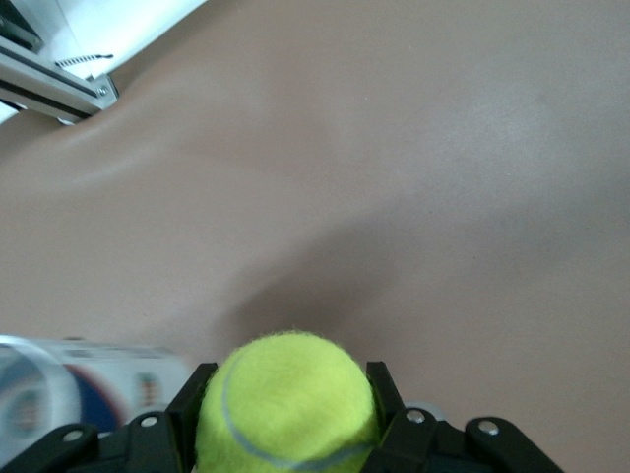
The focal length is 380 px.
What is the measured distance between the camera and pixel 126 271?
447 millimetres

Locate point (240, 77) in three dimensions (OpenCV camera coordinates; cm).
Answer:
(-8.6, -17.9, 42.4)

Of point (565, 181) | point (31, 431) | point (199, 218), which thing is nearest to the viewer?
point (31, 431)

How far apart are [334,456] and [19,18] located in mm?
628

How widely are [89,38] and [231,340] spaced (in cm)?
40.4

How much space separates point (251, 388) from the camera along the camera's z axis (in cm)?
11.9

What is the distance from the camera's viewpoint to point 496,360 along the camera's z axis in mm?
384

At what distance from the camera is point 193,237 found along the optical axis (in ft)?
1.424

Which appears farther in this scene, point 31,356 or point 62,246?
point 62,246

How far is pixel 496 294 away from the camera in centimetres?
38.4

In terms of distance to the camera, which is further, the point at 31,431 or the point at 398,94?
the point at 398,94

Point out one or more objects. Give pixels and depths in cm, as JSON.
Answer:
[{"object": "can", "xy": [79, 393], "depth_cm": 17.9}, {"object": "ball", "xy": [287, 404], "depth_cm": 11.3}]

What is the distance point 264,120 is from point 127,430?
1.190 ft

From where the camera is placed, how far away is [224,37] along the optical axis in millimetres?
426

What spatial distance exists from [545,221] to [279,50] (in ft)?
1.087

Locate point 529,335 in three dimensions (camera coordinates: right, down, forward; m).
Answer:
(0.212, 0.098, 0.379)

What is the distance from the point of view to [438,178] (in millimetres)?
392

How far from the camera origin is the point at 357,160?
0.405 m
